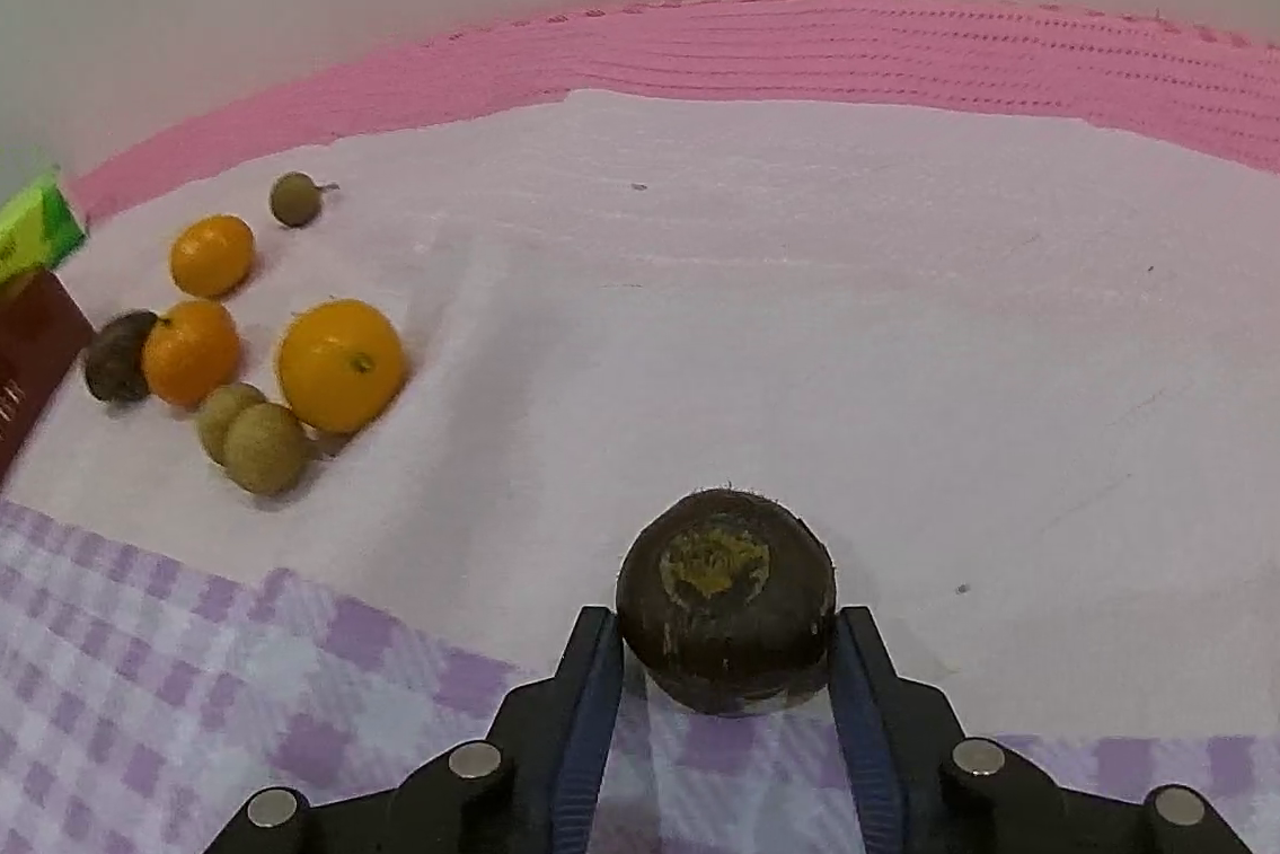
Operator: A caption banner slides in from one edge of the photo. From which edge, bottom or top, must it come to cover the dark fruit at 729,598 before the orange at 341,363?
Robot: bottom
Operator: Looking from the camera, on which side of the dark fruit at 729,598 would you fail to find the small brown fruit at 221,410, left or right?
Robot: right
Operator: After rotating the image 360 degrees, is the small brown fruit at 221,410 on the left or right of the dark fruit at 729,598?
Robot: left
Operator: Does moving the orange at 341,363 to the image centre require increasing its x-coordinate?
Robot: yes
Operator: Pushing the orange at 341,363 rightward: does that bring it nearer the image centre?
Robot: yes
